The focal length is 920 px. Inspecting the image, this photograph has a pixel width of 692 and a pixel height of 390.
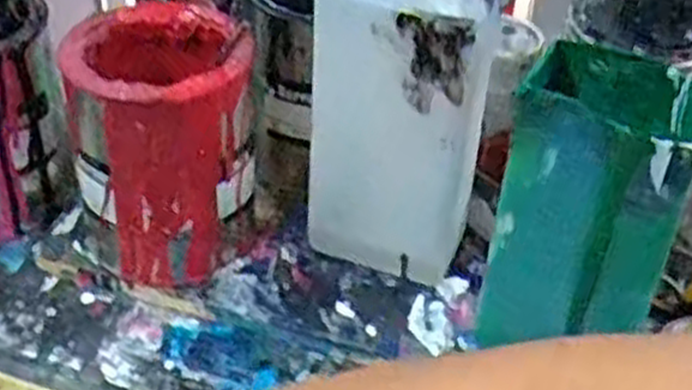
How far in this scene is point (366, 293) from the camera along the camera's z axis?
0.58 metres

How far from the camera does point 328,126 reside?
0.56m

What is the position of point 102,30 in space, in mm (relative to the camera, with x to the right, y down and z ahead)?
(-142, -96, 543)

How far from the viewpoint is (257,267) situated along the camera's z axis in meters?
0.60

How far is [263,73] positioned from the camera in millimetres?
634

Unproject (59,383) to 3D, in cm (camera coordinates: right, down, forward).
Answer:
(-16.8, 11.0, 55.4)

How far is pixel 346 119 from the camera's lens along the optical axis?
0.55m

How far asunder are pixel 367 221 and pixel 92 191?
6.55 inches

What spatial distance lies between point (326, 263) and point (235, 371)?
93mm

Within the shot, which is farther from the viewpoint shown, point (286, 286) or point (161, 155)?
point (286, 286)

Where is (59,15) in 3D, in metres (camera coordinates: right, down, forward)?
(-0.679, -0.427, 2.211)

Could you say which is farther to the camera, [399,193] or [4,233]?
[4,233]

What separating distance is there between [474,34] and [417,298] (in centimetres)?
18.5

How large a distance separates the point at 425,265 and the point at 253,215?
0.12 meters

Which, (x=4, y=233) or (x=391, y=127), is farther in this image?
(x=4, y=233)

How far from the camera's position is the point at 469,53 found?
48.1cm

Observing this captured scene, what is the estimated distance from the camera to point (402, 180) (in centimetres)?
55.4

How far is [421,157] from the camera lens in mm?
538

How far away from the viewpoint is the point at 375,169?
1.834 feet

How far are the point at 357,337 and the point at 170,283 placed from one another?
12.2 centimetres

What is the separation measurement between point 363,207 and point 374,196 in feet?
0.04
